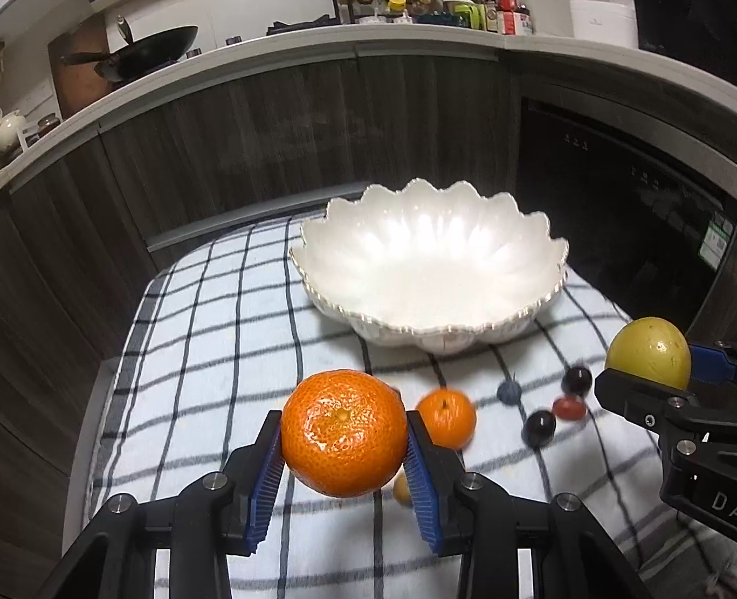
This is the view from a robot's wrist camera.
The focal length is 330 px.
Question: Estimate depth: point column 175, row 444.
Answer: 0.228 metres

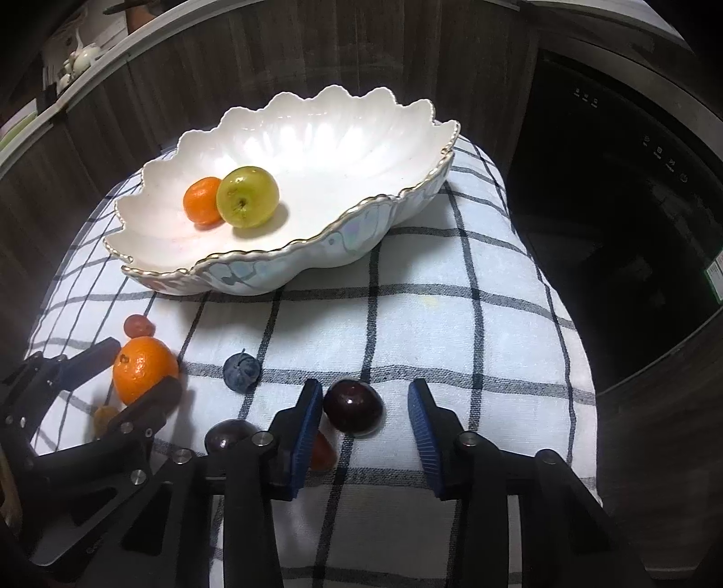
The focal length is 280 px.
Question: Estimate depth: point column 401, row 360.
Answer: 0.142 metres

